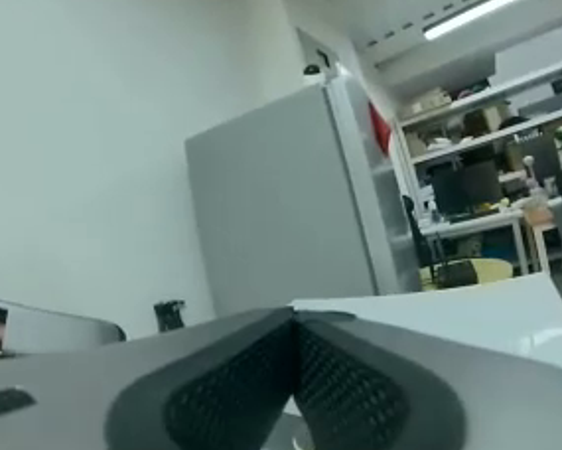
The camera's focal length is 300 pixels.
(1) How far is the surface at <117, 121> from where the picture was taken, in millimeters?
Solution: 873 millimeters
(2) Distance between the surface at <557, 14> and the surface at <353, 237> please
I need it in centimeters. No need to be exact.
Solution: 388 centimeters
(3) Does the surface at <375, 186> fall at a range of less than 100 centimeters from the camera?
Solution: Yes
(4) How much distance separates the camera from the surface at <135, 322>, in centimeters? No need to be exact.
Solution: 83 centimeters
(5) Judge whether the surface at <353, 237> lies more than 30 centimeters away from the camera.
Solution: Yes
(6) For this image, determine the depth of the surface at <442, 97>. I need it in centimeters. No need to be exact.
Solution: 268 centimeters
